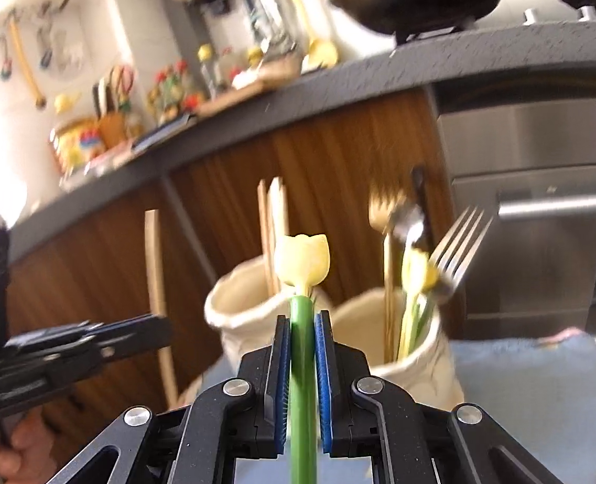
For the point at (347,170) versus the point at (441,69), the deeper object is the point at (347,170).
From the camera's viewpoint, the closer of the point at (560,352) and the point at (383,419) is the point at (383,419).
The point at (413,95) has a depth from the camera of 32 cm.
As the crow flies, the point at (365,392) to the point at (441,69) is 31 cm.
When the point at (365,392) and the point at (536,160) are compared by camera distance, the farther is the point at (536,160).
